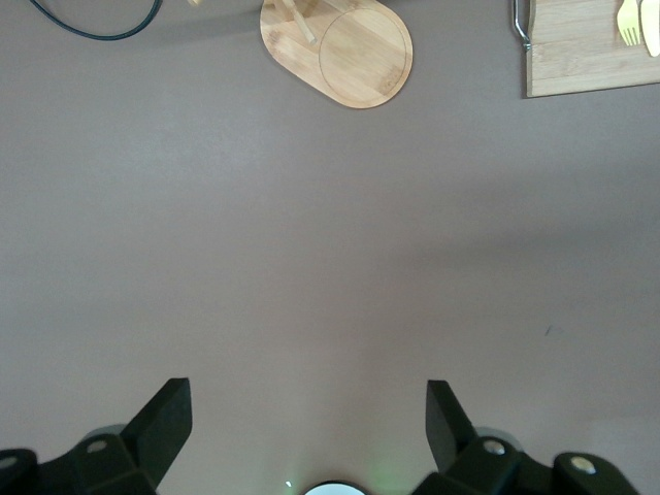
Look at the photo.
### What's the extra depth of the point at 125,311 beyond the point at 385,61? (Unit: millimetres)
102mm

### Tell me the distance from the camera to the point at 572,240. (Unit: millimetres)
608mm

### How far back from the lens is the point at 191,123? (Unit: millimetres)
584mm

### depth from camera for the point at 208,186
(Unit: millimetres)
604mm

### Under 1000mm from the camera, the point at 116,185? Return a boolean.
true

